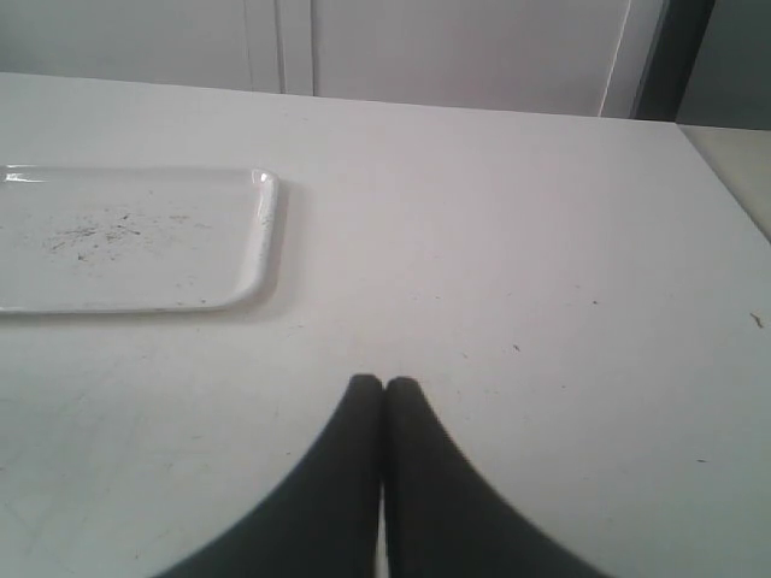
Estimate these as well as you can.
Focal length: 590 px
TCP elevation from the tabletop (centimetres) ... 15.7
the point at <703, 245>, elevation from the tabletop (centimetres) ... 0.0
